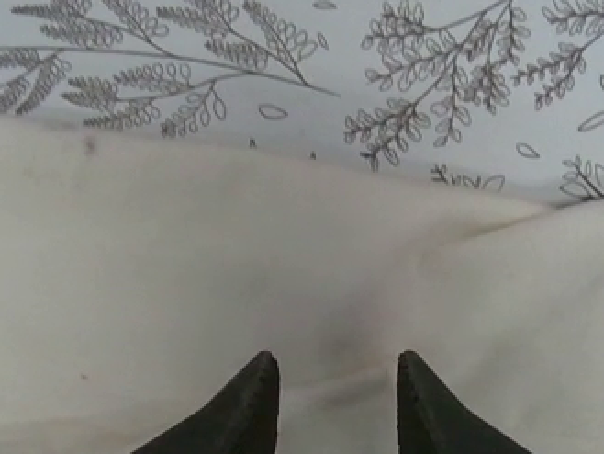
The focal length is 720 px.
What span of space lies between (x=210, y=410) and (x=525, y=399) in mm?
99

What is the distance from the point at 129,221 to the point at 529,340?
0.10 meters

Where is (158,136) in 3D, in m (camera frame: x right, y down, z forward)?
(-0.034, -0.021, 0.175)

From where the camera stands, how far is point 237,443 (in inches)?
3.69

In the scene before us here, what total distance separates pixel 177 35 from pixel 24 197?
0.05m

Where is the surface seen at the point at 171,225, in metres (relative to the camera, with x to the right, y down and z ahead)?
(-0.031, 0.000, 0.176)

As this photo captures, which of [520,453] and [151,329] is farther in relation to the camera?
[151,329]

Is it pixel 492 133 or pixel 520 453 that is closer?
pixel 520 453

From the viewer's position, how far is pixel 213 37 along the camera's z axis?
0.17m

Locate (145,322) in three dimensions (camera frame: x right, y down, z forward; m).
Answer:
(-0.038, 0.024, 0.178)

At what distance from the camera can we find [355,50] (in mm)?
171

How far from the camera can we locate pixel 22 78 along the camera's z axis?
17.5 centimetres

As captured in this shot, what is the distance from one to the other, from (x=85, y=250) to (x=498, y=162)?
10.2cm

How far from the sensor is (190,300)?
0.583 feet

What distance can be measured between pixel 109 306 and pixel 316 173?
0.06 meters

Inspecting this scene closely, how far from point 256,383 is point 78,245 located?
0.252ft

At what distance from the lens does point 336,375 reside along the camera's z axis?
0.581 feet

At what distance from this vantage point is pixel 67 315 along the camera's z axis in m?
0.18

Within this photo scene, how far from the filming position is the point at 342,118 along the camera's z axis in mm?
172

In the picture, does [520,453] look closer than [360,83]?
Yes

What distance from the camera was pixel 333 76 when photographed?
171 mm
